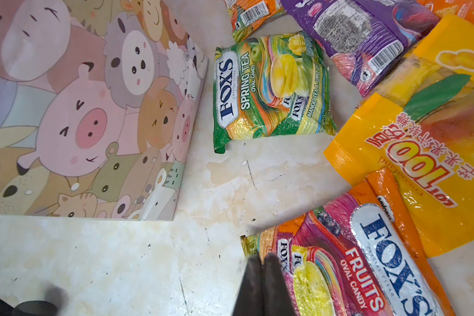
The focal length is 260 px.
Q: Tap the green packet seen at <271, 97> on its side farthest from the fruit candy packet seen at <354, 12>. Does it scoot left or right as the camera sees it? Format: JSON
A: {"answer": "right"}
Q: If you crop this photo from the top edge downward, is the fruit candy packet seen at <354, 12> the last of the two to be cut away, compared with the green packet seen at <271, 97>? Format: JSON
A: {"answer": "no"}
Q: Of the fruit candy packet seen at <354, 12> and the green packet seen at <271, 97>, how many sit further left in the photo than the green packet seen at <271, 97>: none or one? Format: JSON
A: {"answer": "none"}
